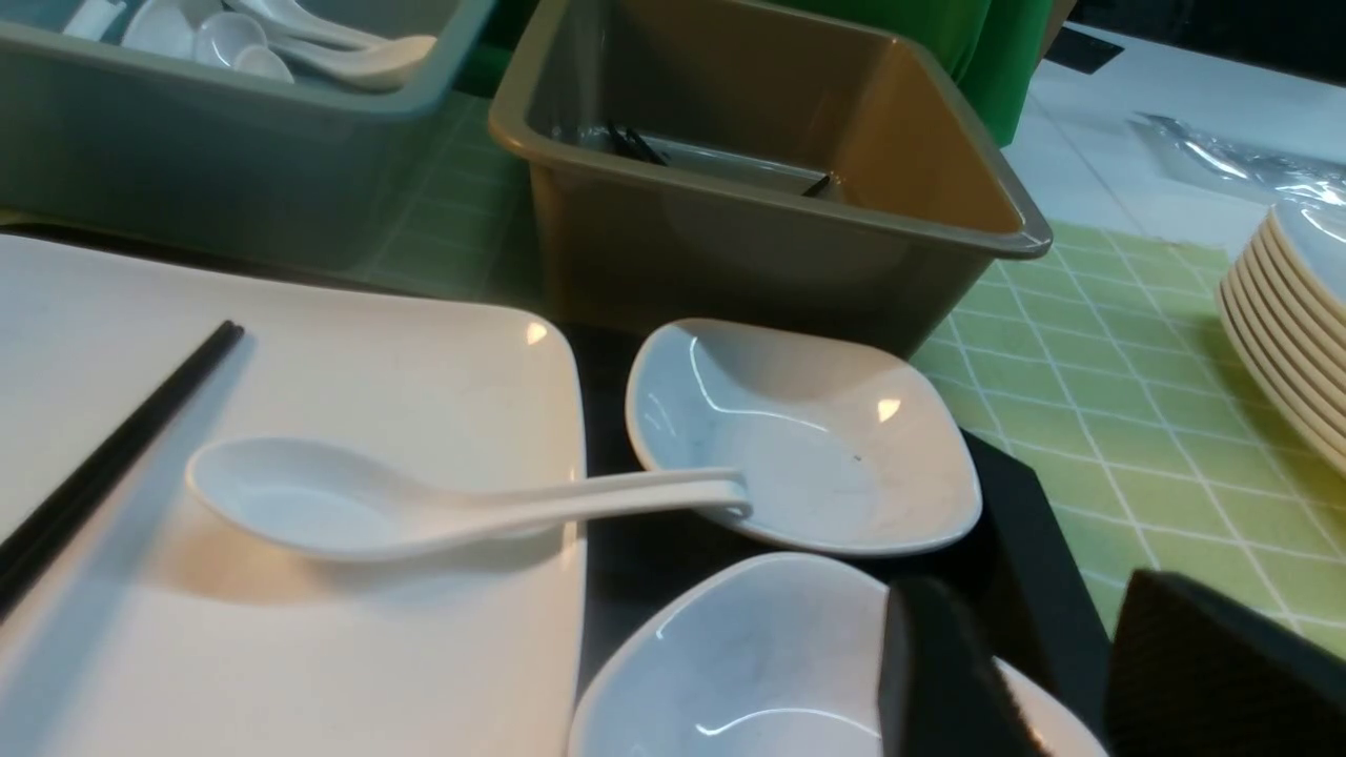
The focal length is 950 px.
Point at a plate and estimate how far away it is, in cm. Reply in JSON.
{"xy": [801, 408], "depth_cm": 39.1}
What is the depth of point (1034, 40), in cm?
65.6
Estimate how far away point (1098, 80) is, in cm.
105.4
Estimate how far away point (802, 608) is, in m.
0.27
